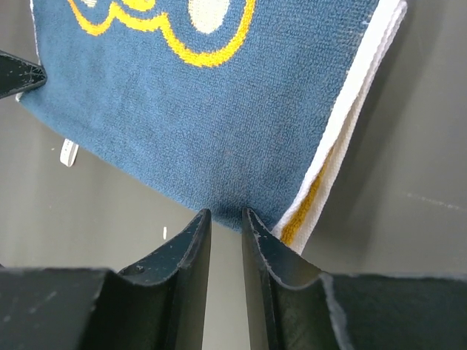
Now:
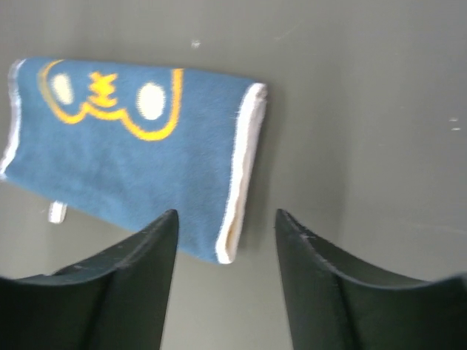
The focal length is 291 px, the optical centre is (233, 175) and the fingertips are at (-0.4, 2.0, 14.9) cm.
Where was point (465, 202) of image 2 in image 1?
out of view
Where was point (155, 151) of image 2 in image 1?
[203, 82]
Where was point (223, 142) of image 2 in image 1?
[321, 76]
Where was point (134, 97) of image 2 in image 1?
out of view
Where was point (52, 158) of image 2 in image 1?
[68, 83]
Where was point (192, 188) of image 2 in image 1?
[253, 146]
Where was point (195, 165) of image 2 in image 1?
[263, 111]
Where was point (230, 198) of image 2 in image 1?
[309, 171]
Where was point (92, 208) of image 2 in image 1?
[113, 156]
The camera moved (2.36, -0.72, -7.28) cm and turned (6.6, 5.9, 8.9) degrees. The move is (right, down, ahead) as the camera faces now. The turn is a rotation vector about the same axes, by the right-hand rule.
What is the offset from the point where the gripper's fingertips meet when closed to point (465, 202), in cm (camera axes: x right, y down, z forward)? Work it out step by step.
Match in image 1: out of view, so can't triangulate
Estimated depth ≈ 15.5 cm
Right of the camera ≈ 12.6 cm
Down from the camera ≈ 1.4 cm
Offset = (right, down, depth) − fingertips = (12.6, 1.4, 15.5) − (-0.4, 2.0, 14.9) = (13.0, -0.6, 0.6) cm
Would the fingertips close on that exact spot? no
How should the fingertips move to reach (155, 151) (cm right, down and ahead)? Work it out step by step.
Match in image 1: (203, 82)
Lens distortion: small
Corrected for the turn = (203, 82) rotated by (-6.6, -5.9, -8.9) degrees = (162, 124)
Shift in y = 124 − 151 = -27 px
Pixels from centre = 124 − 175 = -51 px
Depth = (focal length × move down − pixels from centre × move ahead) / shift = (291 × (-0.72) − (-51) × (-7.28)) / (-27) = (-209.52 − 371.28) / (-27) = -580.8 / (-27) = 21.5 cm
Right of the camera = (x − centre x) × depth / focal length = (155 − 233) × 21.5 / 291 = -5.8 cm
Down from the camera = (y − centre y) × depth / focal length = (151 − 175) × 21.5 / 291 = -1.8 cm
Offset = (right, down, depth) − fingertips = (-5.8, -1.8, 21.5) − (-0.4, 2.0, 14.9) = (-5.4, -3.8, 6.6) cm
Would the fingertips close on that exact spot? no
